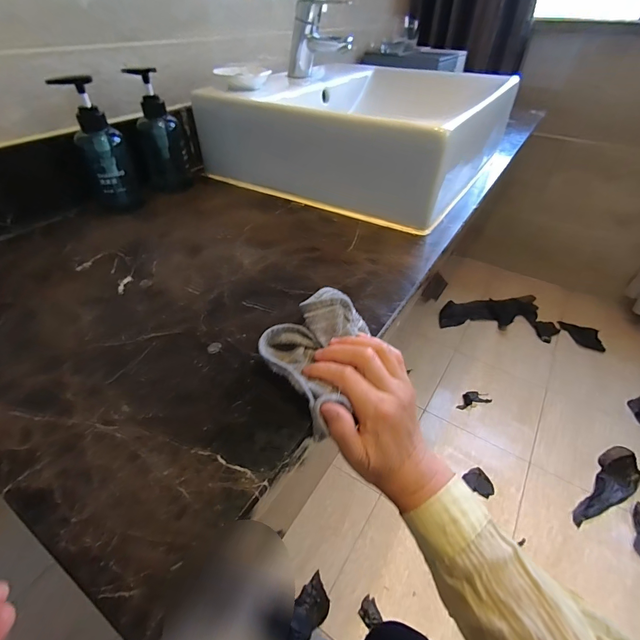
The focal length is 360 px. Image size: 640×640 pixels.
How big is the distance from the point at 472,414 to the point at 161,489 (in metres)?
0.953

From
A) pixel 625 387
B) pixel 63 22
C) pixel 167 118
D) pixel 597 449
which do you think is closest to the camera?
pixel 63 22

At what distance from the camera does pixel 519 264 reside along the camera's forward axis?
4.968 feet

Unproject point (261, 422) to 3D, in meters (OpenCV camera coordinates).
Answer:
(-0.044, 0.076, 0.268)

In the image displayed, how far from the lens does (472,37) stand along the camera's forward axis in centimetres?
104.4

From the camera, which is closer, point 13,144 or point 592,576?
point 13,144

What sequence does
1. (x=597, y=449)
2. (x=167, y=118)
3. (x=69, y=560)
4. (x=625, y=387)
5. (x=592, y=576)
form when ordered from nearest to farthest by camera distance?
(x=69, y=560)
(x=167, y=118)
(x=592, y=576)
(x=597, y=449)
(x=625, y=387)

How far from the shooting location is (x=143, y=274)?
40.6 cm

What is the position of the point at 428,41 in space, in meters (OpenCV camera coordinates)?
(0.330, -0.845, 1.090)

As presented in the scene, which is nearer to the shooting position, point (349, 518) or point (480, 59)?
point (349, 518)

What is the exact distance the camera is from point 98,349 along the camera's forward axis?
12.45 inches

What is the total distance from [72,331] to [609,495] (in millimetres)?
1111

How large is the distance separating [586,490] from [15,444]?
1.083 meters

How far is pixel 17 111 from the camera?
1.448 ft

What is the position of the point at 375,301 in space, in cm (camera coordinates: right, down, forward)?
(5.8, -1.9, 37.3)

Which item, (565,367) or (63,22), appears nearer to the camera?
(63,22)

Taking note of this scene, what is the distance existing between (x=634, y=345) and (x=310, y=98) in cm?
124.9

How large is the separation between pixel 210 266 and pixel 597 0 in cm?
150.4

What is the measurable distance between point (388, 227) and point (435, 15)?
97.3cm

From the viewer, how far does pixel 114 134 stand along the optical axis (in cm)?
47.5

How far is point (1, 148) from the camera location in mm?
429

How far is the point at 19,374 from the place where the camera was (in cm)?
29.2

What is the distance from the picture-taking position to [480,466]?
90.7cm
